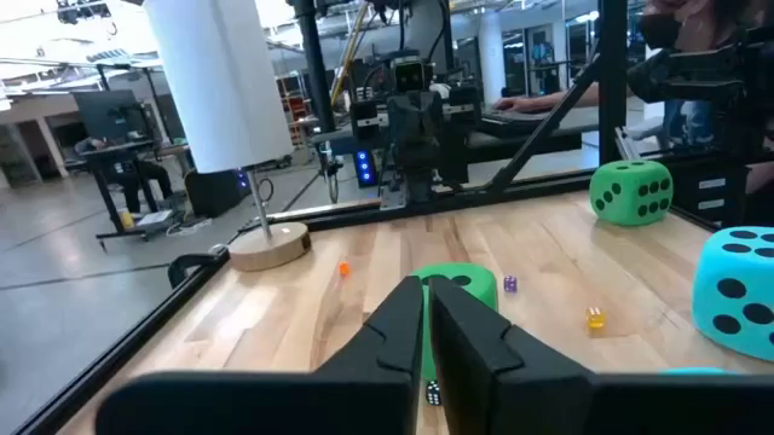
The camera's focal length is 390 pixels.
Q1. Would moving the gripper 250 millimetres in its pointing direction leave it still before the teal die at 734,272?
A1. no

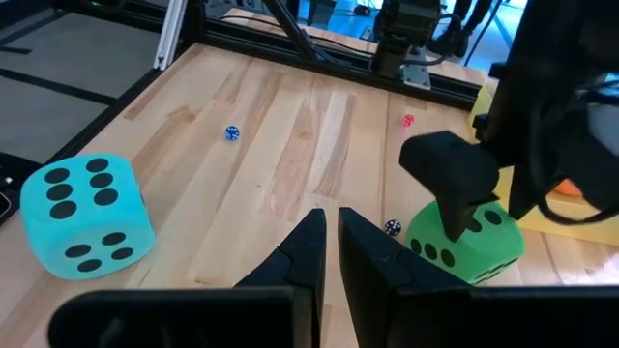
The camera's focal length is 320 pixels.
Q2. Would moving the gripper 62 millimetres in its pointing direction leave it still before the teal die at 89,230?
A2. yes

